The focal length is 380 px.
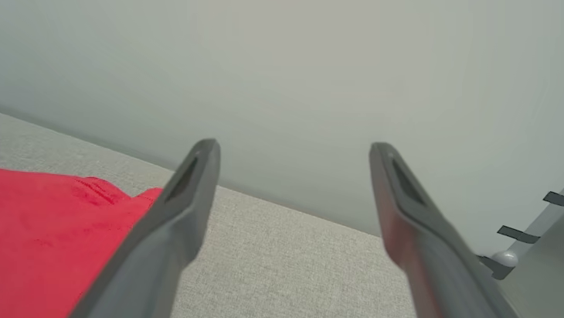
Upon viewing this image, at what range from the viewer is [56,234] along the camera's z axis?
0.354m

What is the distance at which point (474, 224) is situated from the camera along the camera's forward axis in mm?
659

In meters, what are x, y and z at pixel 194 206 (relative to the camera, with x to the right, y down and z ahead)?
(-0.019, 0.010, 0.086)

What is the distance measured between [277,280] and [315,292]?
3.8 cm

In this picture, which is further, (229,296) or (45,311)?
(229,296)

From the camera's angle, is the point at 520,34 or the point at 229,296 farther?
the point at 520,34

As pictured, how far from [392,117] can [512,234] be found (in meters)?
0.305

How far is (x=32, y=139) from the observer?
1.487ft

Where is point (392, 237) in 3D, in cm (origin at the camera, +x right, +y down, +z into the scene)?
(2.5, 1.8, 8.8)

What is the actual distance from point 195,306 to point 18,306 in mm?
135

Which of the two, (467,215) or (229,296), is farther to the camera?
(467,215)

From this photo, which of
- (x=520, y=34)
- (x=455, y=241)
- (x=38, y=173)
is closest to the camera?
(x=455, y=241)

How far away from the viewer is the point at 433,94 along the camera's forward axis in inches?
20.96

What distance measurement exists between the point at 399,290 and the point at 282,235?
136 millimetres

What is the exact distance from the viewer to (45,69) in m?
0.683

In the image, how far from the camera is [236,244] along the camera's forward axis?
40.5 centimetres

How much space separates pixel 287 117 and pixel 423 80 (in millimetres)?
214

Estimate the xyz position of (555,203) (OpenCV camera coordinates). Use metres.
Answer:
(0.424, 0.070, 0.596)

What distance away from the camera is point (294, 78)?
56.8 cm

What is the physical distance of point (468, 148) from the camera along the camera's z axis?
57.2 centimetres

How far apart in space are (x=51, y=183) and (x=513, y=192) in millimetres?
638

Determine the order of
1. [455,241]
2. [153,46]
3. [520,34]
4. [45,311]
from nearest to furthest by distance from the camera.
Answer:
1. [455,241]
2. [45,311]
3. [520,34]
4. [153,46]

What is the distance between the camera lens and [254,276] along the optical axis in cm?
38.1
